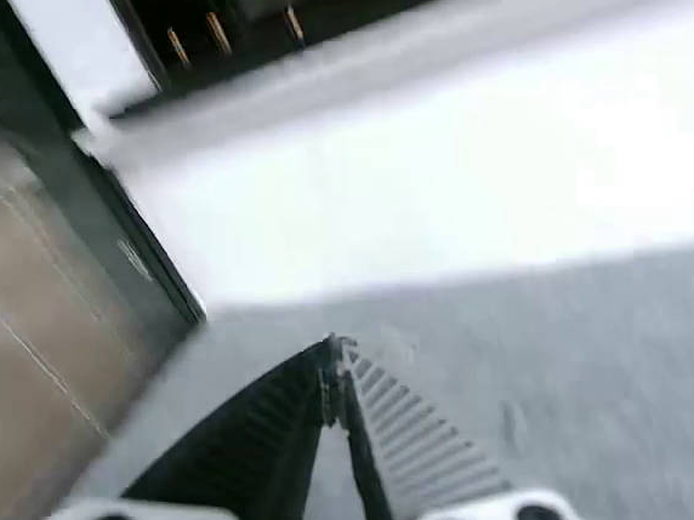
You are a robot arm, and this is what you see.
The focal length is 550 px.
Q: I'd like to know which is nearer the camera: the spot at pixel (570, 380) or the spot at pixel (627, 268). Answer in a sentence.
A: Depth-wise, of the spot at pixel (570, 380) and the spot at pixel (627, 268), the nearer is the spot at pixel (570, 380).
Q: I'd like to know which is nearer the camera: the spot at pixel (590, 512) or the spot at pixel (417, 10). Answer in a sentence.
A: Depth-wise, of the spot at pixel (590, 512) and the spot at pixel (417, 10), the nearer is the spot at pixel (590, 512).
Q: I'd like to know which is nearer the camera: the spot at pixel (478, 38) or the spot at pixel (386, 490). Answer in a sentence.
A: Depth-wise, of the spot at pixel (478, 38) and the spot at pixel (386, 490), the nearer is the spot at pixel (386, 490).
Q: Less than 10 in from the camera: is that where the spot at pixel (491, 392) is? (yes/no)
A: No.
